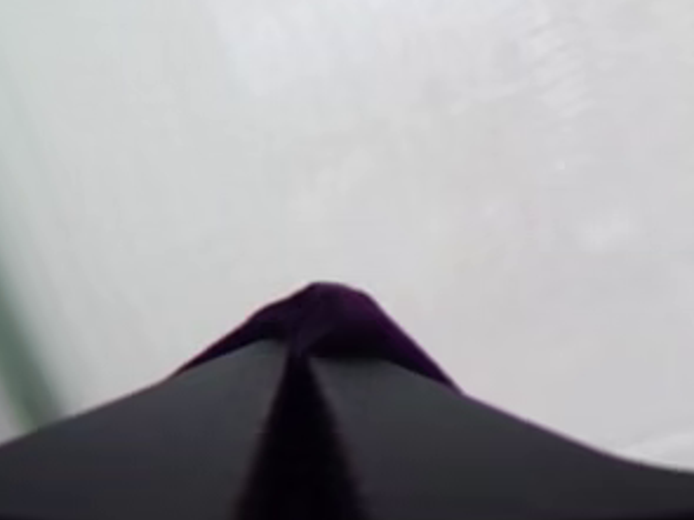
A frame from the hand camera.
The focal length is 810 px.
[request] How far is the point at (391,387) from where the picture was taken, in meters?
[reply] 0.081 meters
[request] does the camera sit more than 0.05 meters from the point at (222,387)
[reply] yes
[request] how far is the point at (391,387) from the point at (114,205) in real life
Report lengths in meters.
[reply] 0.792 meters
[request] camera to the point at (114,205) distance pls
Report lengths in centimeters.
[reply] 82.9 centimeters
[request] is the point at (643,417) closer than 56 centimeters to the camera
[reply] no
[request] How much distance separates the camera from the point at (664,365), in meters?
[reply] 0.699 meters
